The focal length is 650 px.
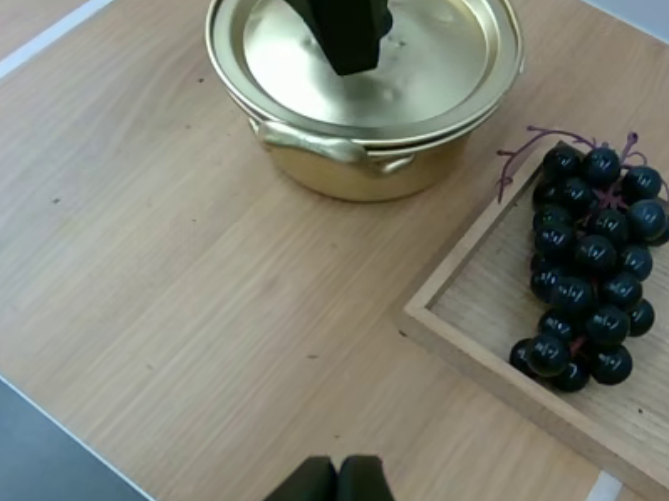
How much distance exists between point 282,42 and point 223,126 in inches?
3.36

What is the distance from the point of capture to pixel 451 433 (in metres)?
0.316

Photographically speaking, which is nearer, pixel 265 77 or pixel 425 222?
pixel 265 77

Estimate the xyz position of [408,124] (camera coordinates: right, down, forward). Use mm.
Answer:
(37, -62, 328)

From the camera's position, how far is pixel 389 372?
1.100 feet

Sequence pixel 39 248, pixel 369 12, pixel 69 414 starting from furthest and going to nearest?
pixel 39 248, pixel 69 414, pixel 369 12

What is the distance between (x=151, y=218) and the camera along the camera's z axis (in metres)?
0.392

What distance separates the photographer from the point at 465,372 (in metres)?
0.331

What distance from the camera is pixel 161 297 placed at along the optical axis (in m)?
0.364

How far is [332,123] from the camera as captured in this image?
0.329m

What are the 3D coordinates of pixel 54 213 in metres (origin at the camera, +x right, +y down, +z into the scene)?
(-0.158, -0.020, 0.395)

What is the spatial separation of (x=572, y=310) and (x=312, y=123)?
15.4cm

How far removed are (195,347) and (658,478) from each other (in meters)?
0.238

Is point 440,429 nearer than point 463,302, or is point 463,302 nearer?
point 440,429

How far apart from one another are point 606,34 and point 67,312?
0.405 m

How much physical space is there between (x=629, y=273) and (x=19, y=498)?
0.990m

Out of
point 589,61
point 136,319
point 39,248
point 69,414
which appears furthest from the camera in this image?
point 589,61

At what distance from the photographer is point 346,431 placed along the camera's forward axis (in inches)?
12.58

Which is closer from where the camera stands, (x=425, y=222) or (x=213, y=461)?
(x=213, y=461)

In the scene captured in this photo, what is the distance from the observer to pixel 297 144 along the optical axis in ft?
0.985

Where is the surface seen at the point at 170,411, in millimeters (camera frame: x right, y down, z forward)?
(-81, 81, 329)

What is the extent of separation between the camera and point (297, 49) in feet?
1.169

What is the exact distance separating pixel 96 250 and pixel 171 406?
0.105 metres
